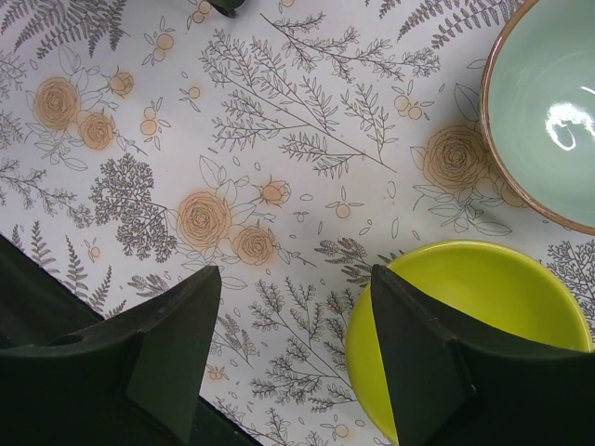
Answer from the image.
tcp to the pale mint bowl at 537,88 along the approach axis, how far 102 millimetres
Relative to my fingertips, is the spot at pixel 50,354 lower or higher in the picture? lower
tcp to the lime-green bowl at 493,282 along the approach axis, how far 24 millimetres
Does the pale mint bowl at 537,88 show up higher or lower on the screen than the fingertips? higher
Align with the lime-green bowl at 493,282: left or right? right
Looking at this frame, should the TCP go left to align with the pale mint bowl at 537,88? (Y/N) N
